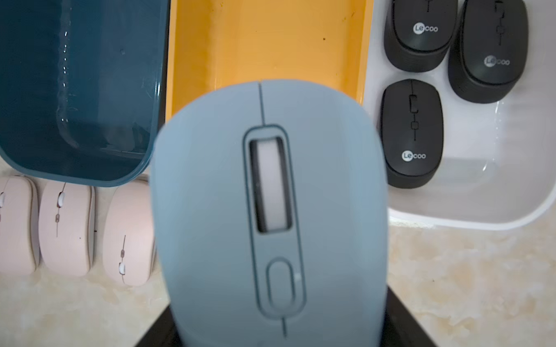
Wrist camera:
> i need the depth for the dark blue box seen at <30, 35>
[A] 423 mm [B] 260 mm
[B] 260 mm
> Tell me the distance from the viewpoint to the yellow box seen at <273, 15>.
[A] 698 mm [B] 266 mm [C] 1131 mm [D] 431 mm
[B] 266 mm
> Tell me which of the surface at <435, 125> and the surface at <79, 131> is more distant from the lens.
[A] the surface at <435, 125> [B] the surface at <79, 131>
[B] the surface at <79, 131>
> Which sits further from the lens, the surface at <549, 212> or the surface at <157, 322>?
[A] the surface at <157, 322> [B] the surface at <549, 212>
[B] the surface at <549, 212>
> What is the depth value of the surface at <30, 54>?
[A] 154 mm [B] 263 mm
[B] 263 mm
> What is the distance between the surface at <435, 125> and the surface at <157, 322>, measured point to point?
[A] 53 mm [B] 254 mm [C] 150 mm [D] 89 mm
[B] 254 mm
